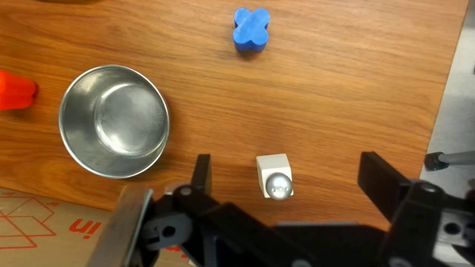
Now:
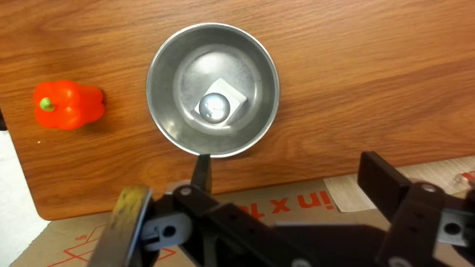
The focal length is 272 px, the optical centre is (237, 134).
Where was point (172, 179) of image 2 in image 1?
[66, 182]
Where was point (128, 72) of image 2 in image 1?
[66, 80]
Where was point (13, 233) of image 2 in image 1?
out of view
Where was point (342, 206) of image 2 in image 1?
hidden
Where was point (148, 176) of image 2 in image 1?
[48, 171]
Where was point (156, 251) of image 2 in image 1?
on the gripper
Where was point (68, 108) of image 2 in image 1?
out of view
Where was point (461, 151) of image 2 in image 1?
hidden
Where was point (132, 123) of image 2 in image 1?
[52, 122]
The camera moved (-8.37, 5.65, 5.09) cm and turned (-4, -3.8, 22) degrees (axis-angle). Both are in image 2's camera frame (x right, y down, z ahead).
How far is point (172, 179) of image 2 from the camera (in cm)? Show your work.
Same point in image 1: (66, 182)
Lens distortion: small
Corrected for the turn = (66, 182) rotated by (4, 3.8, -22) degrees = (117, 216)
Shift in x = 117 − 172 = -55 px
Pixels from centre = 117 − 237 = -120 px
Depth = (focal length × move right − pixels from centre × move ahead) ÷ shift = (272 × (-8.37) − (-120) × 5.09) ÷ (-55) = (-2276.64 − (-610.8)) ÷ (-55) = -1665.84 ÷ (-55) = 30.3 cm
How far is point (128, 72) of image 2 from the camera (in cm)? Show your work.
Same point in image 1: (66, 80)
Lens distortion: small
Corrected for the turn = (66, 80) rotated by (4, 3.8, -22) degrees = (78, 126)
Shift in y = 126 − 72 = 54 px
Pixels from centre = 126 − 134 = -8 px
Depth = (focal length × move down − pixels from centre × move ahead) ÷ shift = (272 × 5.65 − (-8) × 5.09) ÷ 54 = (1536.8 − (-40.72)) ÷ 54 = 1577.52 ÷ 54 = 29.2 cm
